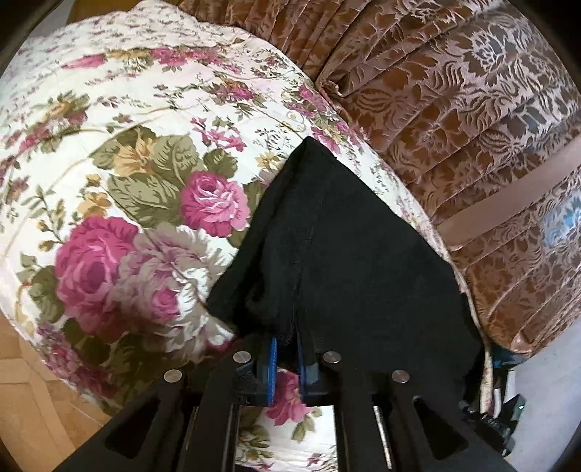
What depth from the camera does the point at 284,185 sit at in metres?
0.190

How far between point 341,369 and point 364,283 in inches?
5.55

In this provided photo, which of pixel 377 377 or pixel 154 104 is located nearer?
pixel 377 377

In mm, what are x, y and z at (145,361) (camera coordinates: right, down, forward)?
(-69, 53, 84)

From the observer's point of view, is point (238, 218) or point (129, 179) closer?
point (129, 179)

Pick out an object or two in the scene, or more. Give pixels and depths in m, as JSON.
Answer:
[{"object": "pants", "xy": [327, 236], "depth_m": 0.191}, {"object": "quilt", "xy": [109, 145], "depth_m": 0.103}]

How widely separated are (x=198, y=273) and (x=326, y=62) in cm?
53.4

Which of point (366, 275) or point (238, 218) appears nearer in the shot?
point (238, 218)

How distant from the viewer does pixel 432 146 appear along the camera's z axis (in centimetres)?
42.4

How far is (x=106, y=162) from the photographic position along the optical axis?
0.326 feet

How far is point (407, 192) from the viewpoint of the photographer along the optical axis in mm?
495

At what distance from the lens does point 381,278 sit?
214mm

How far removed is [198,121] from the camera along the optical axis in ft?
0.571

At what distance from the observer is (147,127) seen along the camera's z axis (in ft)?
0.428

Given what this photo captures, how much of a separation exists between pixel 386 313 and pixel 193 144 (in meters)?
0.233

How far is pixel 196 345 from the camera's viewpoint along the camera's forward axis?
0.339 feet

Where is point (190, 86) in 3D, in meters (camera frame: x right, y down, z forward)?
(-0.112, -0.194, 0.188)

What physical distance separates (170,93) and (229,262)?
193mm
